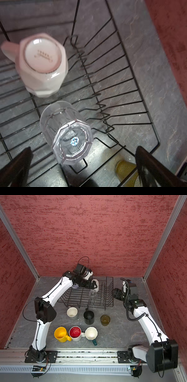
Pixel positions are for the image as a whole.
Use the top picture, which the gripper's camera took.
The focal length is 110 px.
lateral correction for the white faceted mug at (43,64) = left
the white faceted mug at (43,64) approach depth from the gripper tips (inches) = 3.0
the white faceted mug at (43,64) vert. offset from the tool axis, wrist cam (inches; use signs: + is down) = -2.2
